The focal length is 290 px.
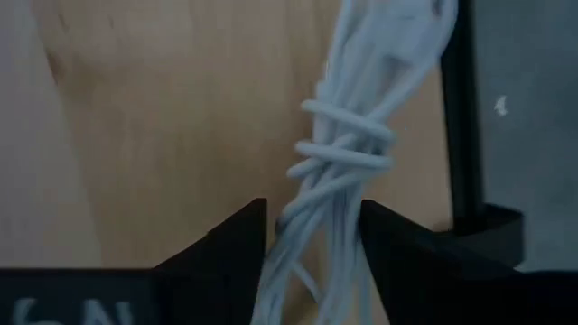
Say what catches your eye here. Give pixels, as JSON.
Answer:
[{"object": "white cable", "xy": [339, 162]}]

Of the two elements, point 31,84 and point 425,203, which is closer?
point 31,84

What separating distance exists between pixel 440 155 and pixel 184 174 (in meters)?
0.122

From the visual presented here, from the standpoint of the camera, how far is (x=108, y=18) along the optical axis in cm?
11.1

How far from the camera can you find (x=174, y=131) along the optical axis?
123 millimetres

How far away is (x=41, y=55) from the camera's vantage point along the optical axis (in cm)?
10.6

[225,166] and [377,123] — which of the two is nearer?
[377,123]

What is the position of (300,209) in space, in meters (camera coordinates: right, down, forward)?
(0.003, 0.016, 0.105)

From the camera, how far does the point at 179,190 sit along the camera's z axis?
12.6cm

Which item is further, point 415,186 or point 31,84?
point 415,186

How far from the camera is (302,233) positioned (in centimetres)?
10.9

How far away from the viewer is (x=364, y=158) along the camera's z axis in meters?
0.103

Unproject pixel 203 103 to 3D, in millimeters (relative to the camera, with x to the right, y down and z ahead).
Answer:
(-37, -26, 125)

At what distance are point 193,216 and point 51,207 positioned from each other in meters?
0.053

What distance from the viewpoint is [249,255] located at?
0.257 ft

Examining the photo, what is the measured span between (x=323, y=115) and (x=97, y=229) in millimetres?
101

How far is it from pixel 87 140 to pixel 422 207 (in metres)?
0.152

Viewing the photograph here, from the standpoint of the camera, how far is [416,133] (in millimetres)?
139
